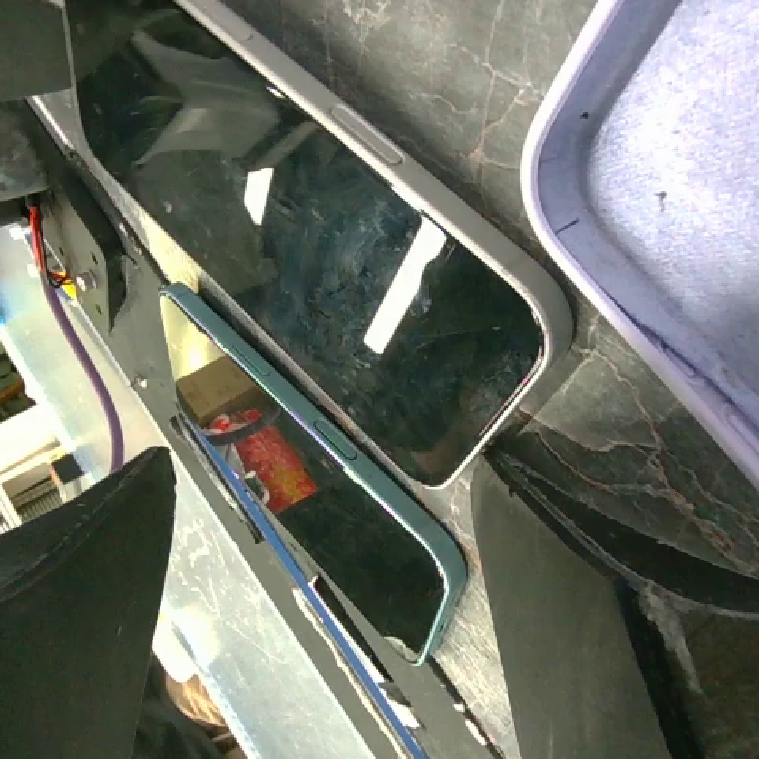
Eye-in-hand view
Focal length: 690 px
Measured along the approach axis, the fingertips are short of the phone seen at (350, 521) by 17 mm.
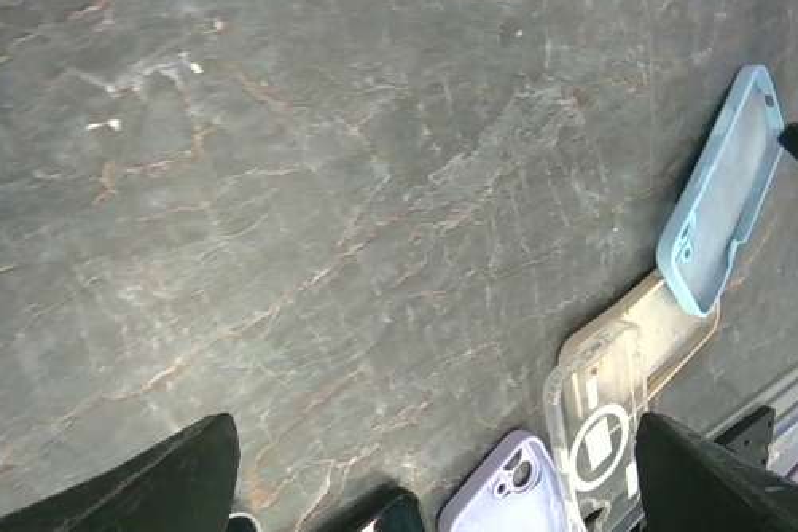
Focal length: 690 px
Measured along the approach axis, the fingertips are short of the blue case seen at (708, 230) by 243 mm.
